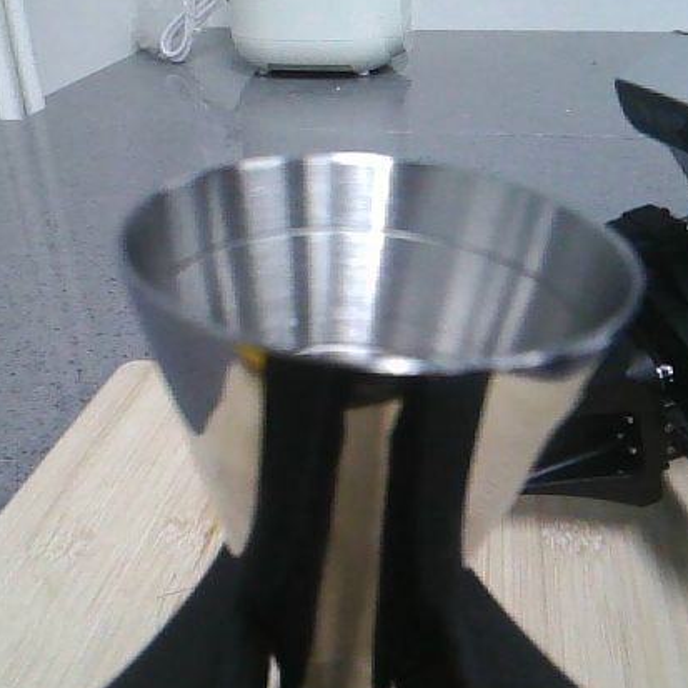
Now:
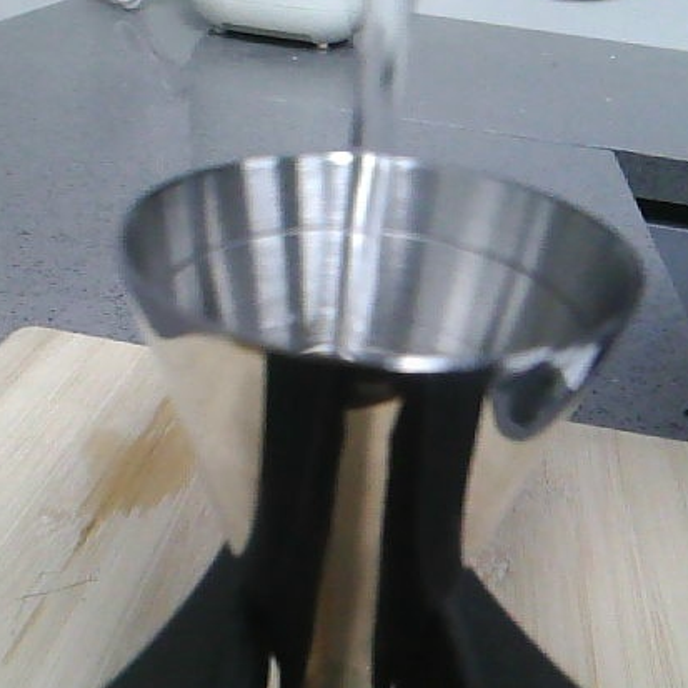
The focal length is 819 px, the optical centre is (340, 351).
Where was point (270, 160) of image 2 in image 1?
moved
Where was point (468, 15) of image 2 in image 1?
[502, 26]
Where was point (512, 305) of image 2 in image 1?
moved
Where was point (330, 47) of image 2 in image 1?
[371, 74]
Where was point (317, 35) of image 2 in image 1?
[357, 64]
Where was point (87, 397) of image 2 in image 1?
hidden
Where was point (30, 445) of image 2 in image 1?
[149, 465]
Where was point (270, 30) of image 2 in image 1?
[312, 66]
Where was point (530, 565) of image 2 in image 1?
[627, 534]
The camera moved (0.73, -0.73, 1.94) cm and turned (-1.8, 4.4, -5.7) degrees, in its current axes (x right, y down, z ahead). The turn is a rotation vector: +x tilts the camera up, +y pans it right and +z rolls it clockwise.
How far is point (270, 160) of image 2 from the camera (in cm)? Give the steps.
Match in image 1: it moved, so can't triangulate
Estimated depth ≈ 9.2 cm
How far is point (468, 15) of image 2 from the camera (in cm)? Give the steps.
Match in image 1: (502, 26)
Lens distortion: small
Without the rotation = (502, 26) rotated by (1.8, -4.4, 5.7) degrees = (472, 15)
Parallax in x = 472 - 468 = 4 px, too small to triangulate
Estimated depth ≈ 121.7 cm
